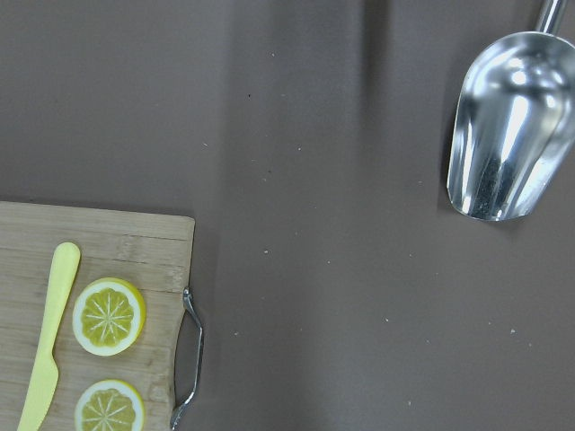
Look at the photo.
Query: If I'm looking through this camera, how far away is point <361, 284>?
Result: 0.357 metres.
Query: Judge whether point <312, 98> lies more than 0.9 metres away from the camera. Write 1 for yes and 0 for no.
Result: 0
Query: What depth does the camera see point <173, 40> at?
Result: 0.389 metres.
